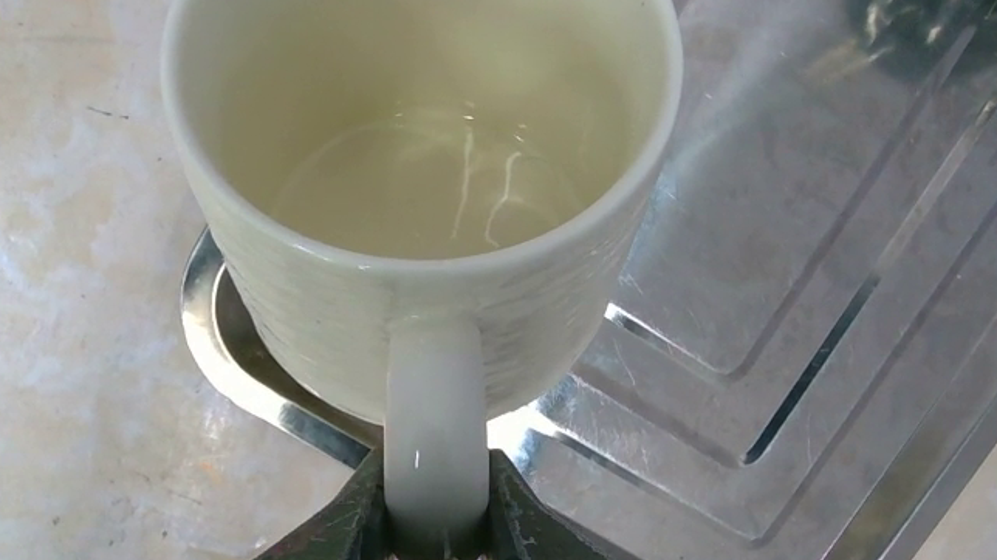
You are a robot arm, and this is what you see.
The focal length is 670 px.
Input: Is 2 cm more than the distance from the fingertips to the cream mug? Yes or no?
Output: No.
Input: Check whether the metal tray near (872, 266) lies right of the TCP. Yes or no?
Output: Yes.
